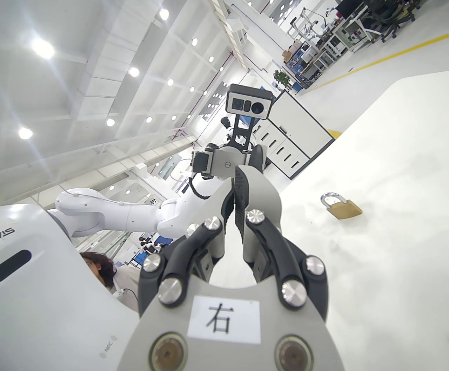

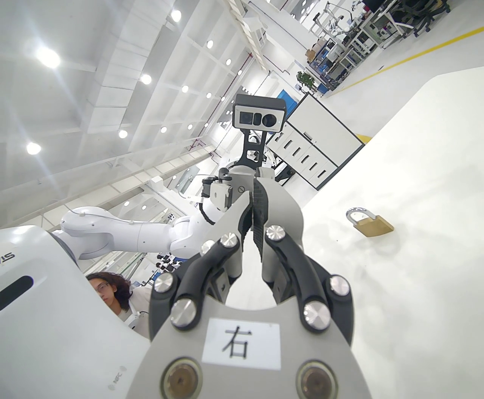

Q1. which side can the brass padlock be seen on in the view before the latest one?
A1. right

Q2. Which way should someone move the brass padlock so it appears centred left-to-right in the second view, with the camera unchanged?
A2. left

